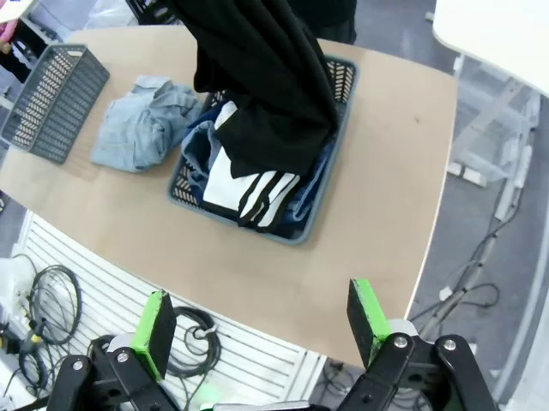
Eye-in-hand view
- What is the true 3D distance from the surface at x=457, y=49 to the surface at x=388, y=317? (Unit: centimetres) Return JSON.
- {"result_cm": 60.2}
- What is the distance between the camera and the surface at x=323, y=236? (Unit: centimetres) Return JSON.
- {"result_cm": 52.2}
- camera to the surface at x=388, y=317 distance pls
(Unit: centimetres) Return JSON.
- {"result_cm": 47.6}
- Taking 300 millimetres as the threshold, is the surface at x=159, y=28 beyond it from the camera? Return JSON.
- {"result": true}
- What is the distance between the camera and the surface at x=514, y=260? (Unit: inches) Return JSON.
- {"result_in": 47.3}
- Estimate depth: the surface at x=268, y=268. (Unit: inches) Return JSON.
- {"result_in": 20.8}
